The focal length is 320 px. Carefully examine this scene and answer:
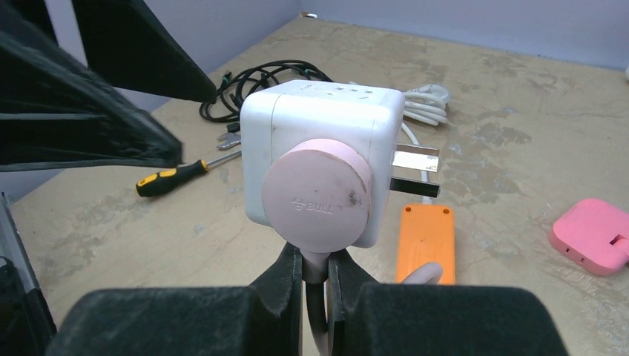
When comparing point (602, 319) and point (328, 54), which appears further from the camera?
point (328, 54)

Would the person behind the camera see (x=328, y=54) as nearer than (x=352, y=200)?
No

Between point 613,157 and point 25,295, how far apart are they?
2.314 feet

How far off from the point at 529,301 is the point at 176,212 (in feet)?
1.499

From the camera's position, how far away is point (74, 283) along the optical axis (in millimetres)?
393

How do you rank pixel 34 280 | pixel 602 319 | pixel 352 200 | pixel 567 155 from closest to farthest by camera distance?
1. pixel 352 200
2. pixel 602 319
3. pixel 567 155
4. pixel 34 280

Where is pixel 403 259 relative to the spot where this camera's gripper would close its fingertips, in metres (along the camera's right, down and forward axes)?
(0.078, 0.044, 0.145)

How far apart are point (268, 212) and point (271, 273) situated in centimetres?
2.0

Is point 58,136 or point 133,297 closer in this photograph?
point 133,297

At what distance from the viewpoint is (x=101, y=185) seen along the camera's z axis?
511mm

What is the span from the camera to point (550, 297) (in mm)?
274

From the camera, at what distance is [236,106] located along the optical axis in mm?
543

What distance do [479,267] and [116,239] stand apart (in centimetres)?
44.1

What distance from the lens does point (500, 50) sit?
52.3 cm

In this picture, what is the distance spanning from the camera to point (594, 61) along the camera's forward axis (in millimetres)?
481

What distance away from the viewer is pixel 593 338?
249 millimetres

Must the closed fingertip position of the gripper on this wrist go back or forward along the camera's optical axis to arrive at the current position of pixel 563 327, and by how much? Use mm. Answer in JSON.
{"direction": "forward", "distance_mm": 110}

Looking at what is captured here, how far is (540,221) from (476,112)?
181mm

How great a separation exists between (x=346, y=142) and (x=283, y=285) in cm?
4.7

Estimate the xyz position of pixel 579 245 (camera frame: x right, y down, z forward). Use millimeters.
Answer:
(229, 56, 281)

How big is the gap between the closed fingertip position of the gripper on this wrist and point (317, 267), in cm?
4.3

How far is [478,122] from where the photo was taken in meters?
0.428

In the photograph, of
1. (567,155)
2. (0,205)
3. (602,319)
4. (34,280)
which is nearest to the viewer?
(602,319)

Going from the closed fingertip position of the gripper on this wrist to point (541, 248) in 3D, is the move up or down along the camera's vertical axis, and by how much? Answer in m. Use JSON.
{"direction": "down", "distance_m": 0.036}

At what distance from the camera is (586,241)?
0.282 m

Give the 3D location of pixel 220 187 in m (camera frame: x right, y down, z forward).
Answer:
(-0.139, 0.007, 0.449)

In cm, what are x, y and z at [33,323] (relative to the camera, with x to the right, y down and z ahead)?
(-32.2, 15.8, 35.7)
